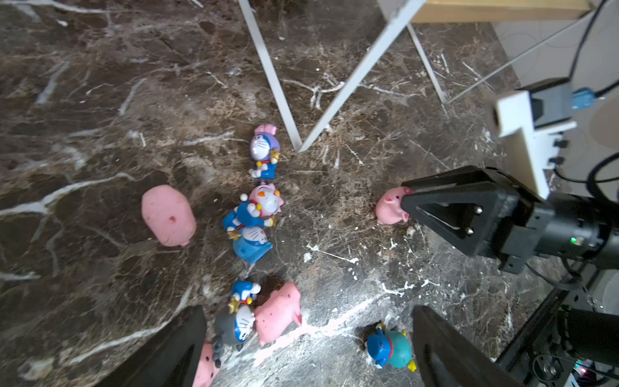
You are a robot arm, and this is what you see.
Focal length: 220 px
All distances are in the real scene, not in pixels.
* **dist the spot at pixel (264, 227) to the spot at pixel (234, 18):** 235 millimetres
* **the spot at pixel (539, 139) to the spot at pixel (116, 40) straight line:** 383 millimetres
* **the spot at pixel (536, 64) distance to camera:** 501 millimetres
